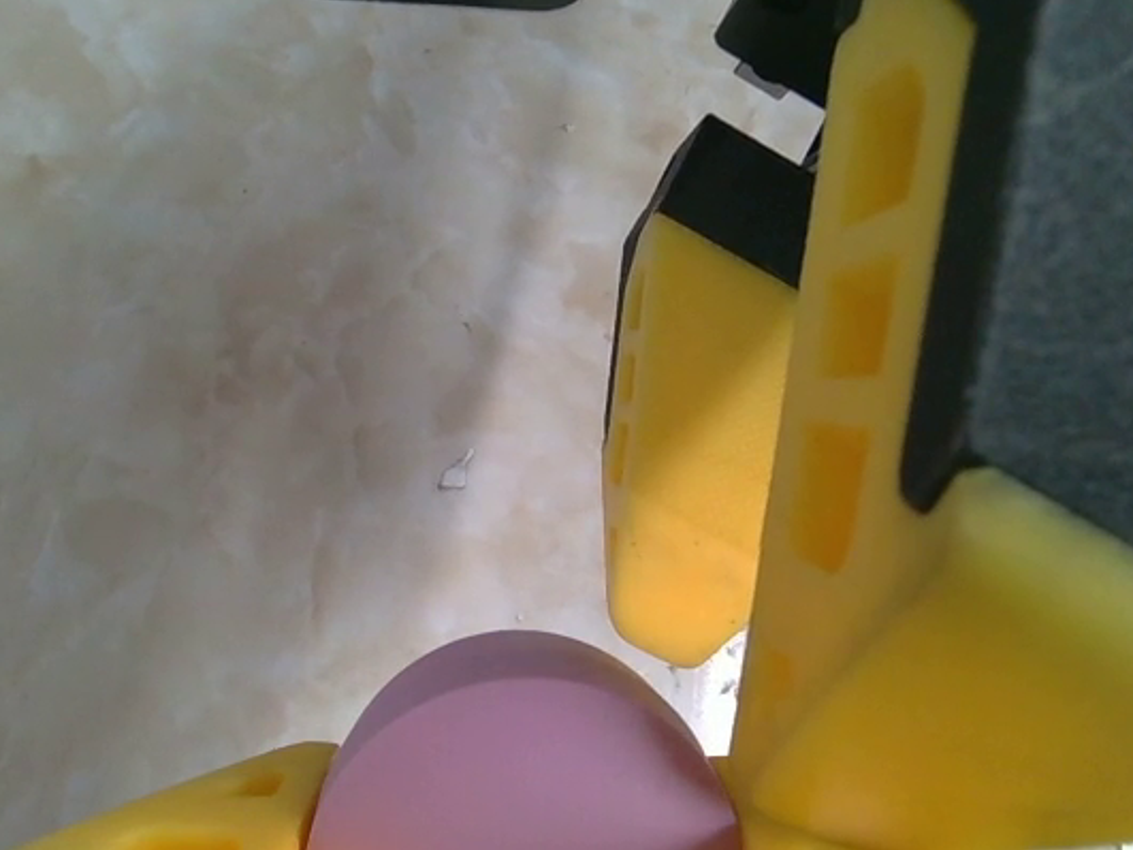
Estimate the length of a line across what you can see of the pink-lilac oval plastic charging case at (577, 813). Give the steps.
True size: about 3.5 cm
Endpoints: (318, 813), (732, 813)
Apparent size = 732 - 318 = 414 px
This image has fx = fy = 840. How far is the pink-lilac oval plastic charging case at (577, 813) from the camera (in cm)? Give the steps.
Depth = focal length * true size / apparent size = 840 * 3.5 / 414 = 7.1 cm
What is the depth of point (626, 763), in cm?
7.0
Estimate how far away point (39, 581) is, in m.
0.199
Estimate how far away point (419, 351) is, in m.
0.253
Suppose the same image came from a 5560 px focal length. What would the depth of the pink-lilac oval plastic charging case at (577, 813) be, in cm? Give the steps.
Depth = focal length * true size / apparent size = 5560 * 3.5 / 414 = 47.0 cm
